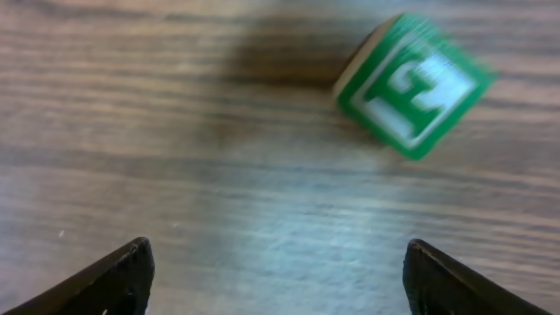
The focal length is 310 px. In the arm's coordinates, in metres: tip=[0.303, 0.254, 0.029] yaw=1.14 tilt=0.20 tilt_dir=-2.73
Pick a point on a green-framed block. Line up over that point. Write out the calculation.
Green-framed block: at (412, 85)
Going straight down, the gripper lands at: (289, 199)
Error right in the picture ~ 0.034 m
Error up in the picture ~ 0.052 m
Picture right, in the arm's axes = (cos(yaw), sin(yaw)) = (cos(1.14), sin(1.14)) = (0.418, 0.909)
Picture up, in the arm's axes = (-sin(yaw), cos(yaw)) = (-0.909, 0.418)
Move = error right * picture right + error up * picture up = 0.034 * (0.418, 0.909) + 0.052 * (-0.909, 0.418) = (-0.033, 0.053) m
New position = tip + move = (0.303, 0.254) + (-0.033, 0.053) = (0.270, 0.307) m
Distance to move = sqrt((-0.033)**2 + 0.053**2) = 0.062 m
Lined up before moving (within 0.02 m)? 0.062 >= 0.02, so no
